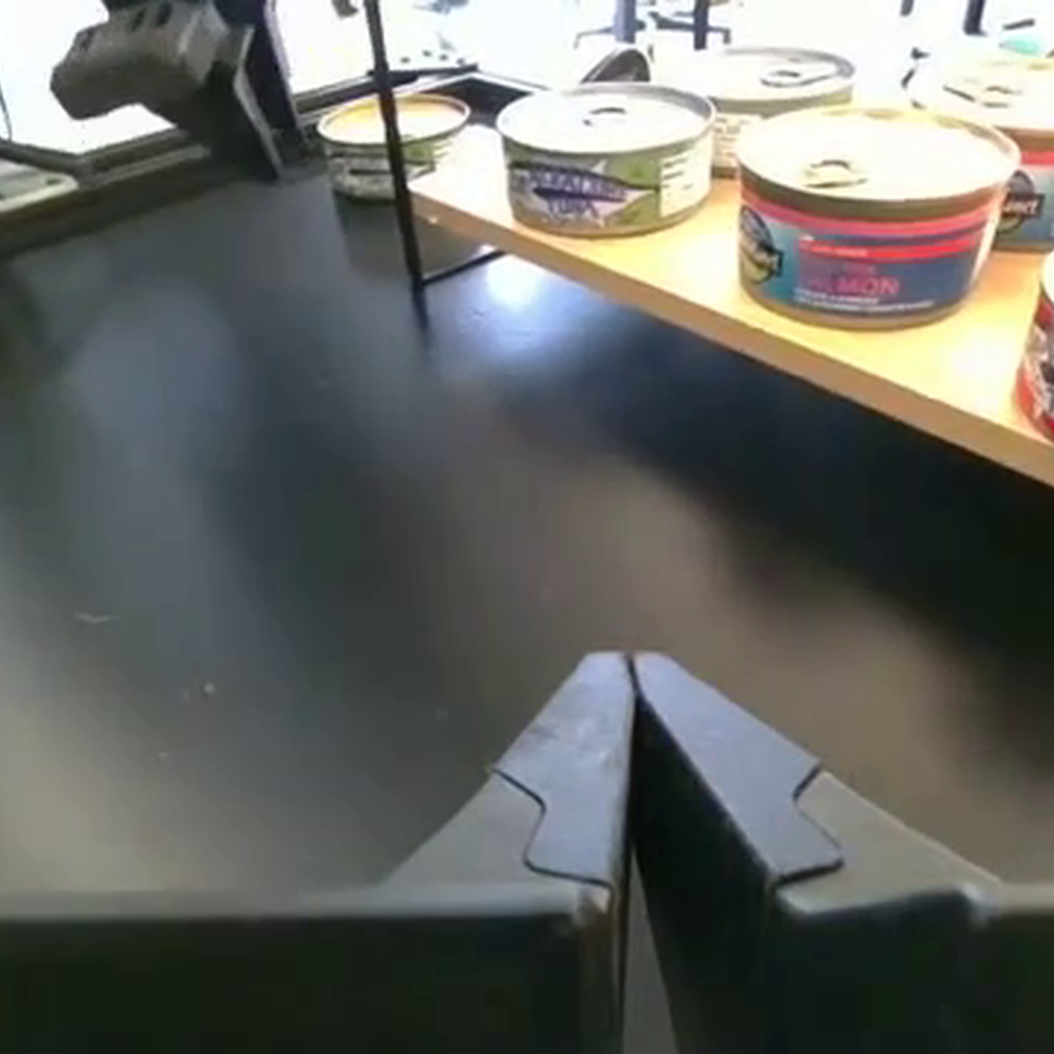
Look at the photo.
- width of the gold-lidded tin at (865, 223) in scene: 7.4 cm
